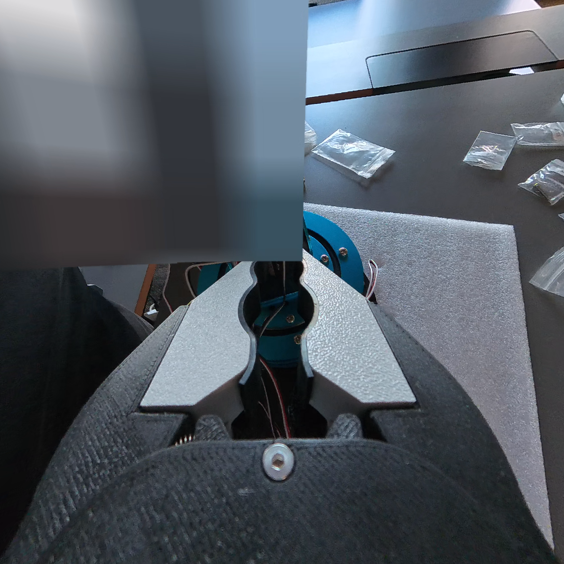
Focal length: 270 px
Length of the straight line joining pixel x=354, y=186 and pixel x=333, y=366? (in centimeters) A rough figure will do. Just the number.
30
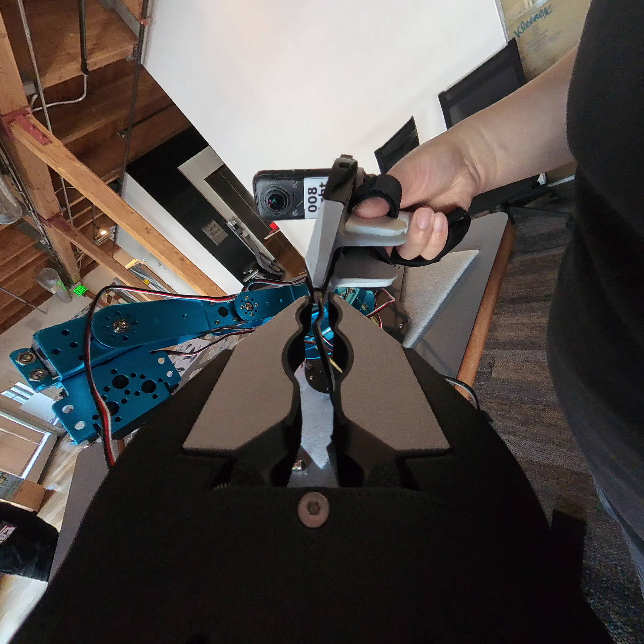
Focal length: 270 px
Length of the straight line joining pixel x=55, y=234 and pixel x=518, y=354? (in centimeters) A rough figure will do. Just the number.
644
